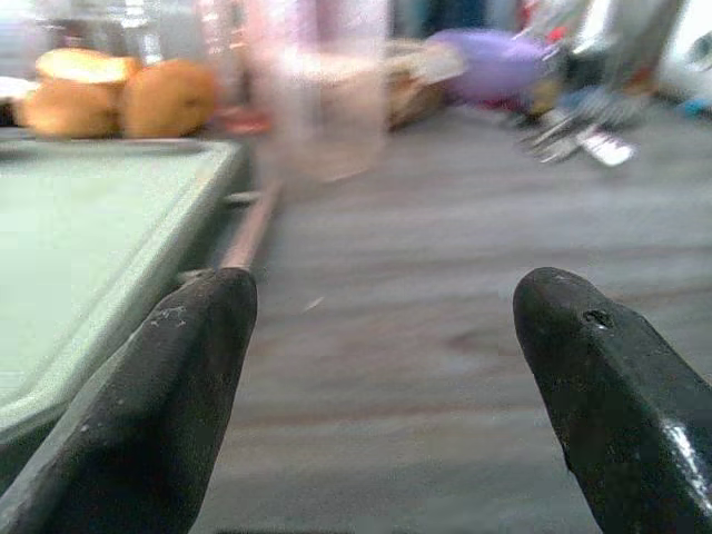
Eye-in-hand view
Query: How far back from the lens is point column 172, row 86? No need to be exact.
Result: About 400 mm.
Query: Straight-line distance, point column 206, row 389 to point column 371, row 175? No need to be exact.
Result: About 293 mm.
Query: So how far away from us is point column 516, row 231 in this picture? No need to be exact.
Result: About 276 mm.
